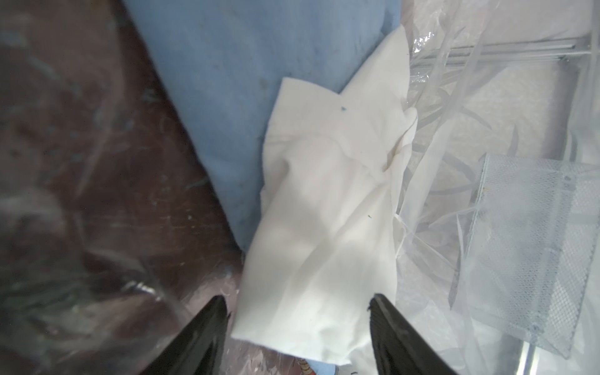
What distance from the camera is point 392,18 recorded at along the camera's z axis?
177 millimetres

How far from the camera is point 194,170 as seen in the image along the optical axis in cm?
8.7

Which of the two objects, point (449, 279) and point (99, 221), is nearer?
point (99, 221)

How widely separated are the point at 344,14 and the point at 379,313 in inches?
5.52

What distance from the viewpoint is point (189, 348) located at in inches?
2.57

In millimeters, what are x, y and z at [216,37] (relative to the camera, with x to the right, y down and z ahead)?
(-27, -45, 69)

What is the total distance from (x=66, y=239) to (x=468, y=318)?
2.423ft

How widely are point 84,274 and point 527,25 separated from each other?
2.711 feet

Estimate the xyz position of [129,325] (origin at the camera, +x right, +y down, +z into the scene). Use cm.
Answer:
(-6.2, 4.8, 7.7)

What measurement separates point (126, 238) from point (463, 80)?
811mm

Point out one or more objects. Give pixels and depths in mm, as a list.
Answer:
- white shirt (325, 210): 102 mm
- blue folded cloth (243, 81): 80 mm

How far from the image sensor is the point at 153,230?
78mm

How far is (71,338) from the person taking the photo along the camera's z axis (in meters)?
0.063

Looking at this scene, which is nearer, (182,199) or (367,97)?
(182,199)

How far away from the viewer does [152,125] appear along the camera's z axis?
71 millimetres

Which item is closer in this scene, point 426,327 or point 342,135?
point 342,135

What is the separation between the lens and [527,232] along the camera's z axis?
19.15 inches

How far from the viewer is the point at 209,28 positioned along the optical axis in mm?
67
